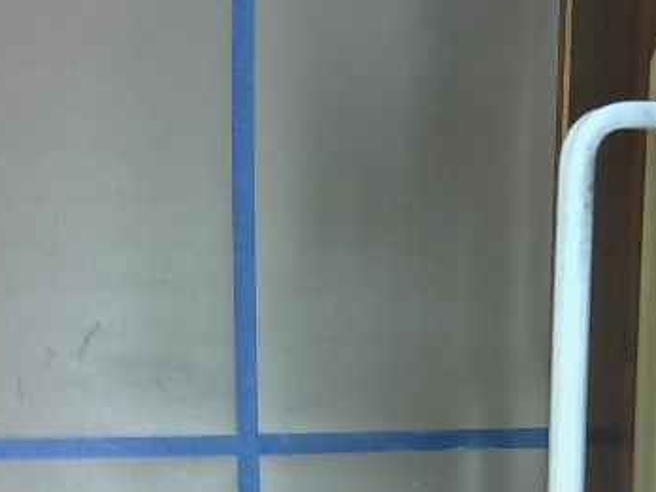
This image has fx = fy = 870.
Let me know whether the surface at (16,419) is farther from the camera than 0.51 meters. no
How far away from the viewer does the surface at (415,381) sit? 0.406 meters
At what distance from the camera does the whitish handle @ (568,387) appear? 0.253 meters
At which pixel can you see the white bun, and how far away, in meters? The camera can't see the white bun from here.
